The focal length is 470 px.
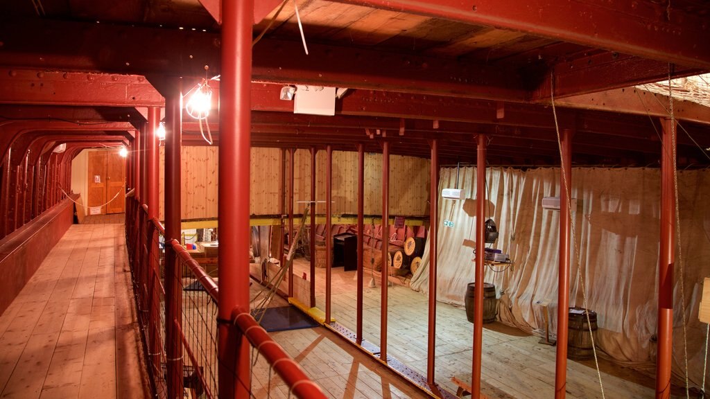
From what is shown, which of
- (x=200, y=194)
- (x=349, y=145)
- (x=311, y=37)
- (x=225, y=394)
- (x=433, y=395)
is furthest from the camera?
(x=200, y=194)

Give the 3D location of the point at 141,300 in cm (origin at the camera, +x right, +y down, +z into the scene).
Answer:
(-201, 95, 439)

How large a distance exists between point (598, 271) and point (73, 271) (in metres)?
8.58

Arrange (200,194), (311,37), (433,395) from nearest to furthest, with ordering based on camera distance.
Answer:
(311,37) < (433,395) < (200,194)

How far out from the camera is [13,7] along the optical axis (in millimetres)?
2303

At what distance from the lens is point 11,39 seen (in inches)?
93.9

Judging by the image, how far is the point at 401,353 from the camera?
8.05 metres

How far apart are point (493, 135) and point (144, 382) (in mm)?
4672

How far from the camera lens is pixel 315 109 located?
4.26m

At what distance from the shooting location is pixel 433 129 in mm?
6191

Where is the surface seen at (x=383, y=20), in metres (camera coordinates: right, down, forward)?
(0.16, -1.00, 2.59)

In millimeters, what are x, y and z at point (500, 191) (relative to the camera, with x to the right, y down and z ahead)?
(3407, -186, 10867)

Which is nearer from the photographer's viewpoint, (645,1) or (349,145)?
(645,1)

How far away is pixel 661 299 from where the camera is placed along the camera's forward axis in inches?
157

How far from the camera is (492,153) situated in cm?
959

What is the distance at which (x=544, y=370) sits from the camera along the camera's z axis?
7.38 meters

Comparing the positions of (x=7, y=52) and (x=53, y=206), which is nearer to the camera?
(x=7, y=52)

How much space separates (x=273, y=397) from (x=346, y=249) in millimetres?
9690

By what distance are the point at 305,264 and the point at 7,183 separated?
10707 mm

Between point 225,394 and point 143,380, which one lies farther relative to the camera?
point 143,380

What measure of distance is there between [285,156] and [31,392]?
9.60 meters

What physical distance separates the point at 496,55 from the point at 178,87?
85.1 inches

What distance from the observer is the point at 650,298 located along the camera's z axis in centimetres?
768
